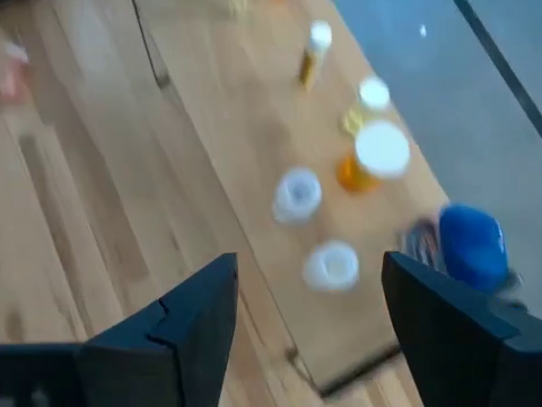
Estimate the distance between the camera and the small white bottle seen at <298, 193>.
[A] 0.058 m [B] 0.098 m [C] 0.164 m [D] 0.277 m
[D]
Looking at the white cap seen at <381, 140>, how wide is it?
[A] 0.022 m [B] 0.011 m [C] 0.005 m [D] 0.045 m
[D]
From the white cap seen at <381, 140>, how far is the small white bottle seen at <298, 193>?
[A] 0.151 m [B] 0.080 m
[B]
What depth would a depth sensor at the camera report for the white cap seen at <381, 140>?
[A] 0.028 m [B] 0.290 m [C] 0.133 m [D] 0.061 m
[B]
